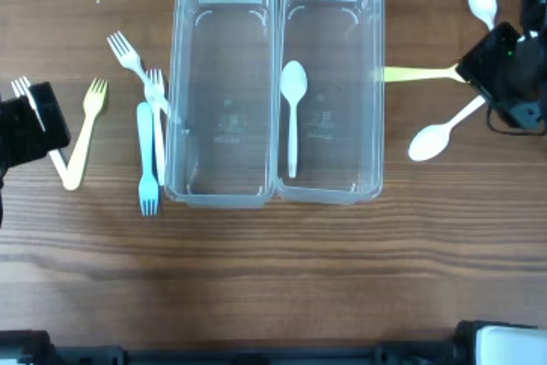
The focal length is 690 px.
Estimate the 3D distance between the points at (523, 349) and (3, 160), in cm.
48.4
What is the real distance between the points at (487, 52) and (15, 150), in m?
0.49
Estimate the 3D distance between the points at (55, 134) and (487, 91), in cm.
45.0
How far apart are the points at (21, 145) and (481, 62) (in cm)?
47.8
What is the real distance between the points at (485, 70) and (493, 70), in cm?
1.1
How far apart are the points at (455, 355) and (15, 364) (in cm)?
44.0
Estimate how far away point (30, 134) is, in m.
0.66
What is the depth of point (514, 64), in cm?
65.5
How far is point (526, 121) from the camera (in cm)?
72.0
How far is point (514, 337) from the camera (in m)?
0.62
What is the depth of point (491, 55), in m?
0.72
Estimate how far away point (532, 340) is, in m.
0.58
